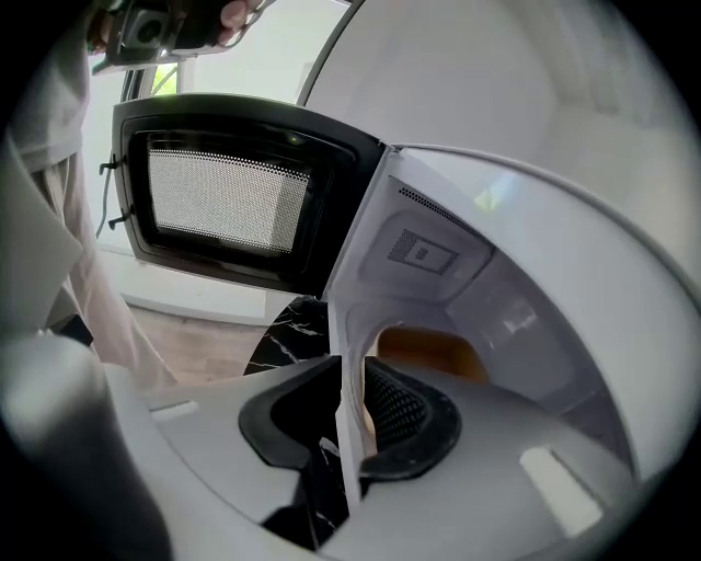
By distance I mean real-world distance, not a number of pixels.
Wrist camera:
* **spatial distance pixel 356,328 to pixel 256,368:** 5.4 inches
* **lens-to-black marbled counter at pixel 279,334 distance:** 8.4 inches
* **depth reading for pixel 336,295:** 9.9 inches
